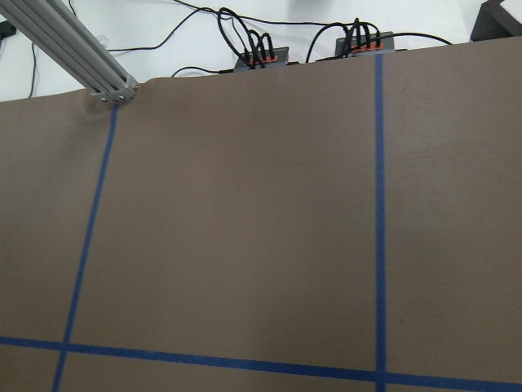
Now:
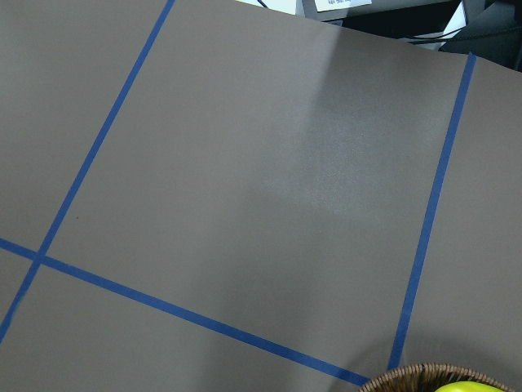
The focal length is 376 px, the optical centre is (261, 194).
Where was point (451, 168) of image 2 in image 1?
out of view
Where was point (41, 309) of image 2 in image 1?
out of view
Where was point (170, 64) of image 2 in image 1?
[413, 130]
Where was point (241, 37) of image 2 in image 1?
[472, 78]
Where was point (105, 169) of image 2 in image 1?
[405, 259]
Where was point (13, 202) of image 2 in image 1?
[324, 325]
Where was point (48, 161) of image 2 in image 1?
[338, 269]
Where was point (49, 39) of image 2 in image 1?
[272, 149]
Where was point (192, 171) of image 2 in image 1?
[505, 231]
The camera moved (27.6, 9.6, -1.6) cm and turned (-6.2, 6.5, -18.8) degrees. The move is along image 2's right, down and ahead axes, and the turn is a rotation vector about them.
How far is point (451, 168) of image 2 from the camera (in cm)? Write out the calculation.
In image 1: out of view, so can't triangulate
Estimated depth: about 43.1 cm
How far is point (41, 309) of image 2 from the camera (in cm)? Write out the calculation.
In image 1: out of view, so can't triangulate
Estimated depth: about 41.3 cm
